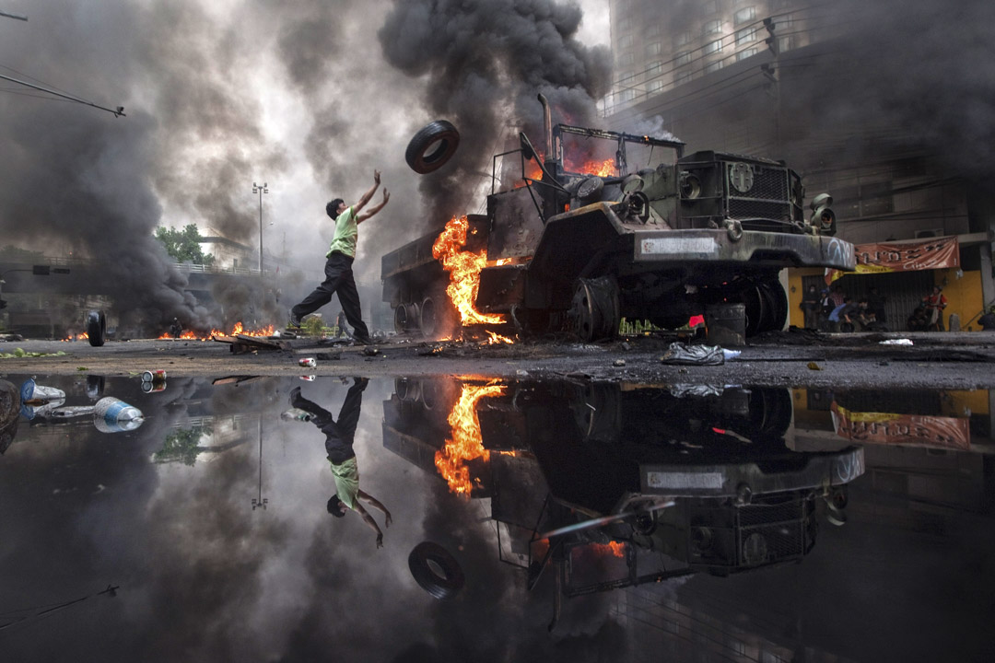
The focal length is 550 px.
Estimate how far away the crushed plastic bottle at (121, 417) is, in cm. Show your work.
Opposite edges: (92, 415), (143, 415)
Real size ≈ 24.5 cm
Apparent size = 143 − 92 = 51 px
Distance = focal length × real size / apparent size = 550 × 24.5 / 51 = 264.2 cm
